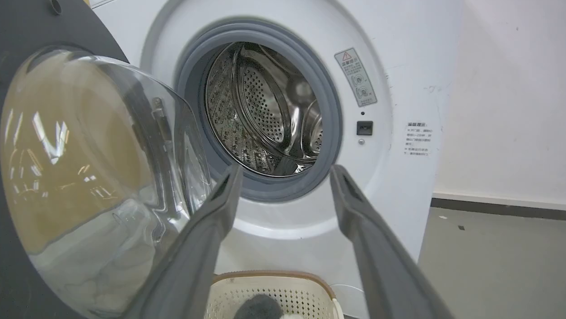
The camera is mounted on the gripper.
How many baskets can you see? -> I can see one basket.
Depth of the spot at pixel (431,244) from the viewer (metres)? -> 0.701
Which object, the spot at pixel (416,233) or the spot at pixel (270,94), has more distance to the camera? -> spot at pixel (270,94)
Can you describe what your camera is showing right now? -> I see a white front-loading washing machine with its round door swung open to the left, a light-coloured basket below it, and two grey gripper fingers in the foreground.
The spot at pixel (276,11) and the steel drum at (265,110): which one is nearer to the camera? -> spot at pixel (276,11)
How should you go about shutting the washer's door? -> Push it gently by its rim until it latches, after checking that nothing is caught in the opening.
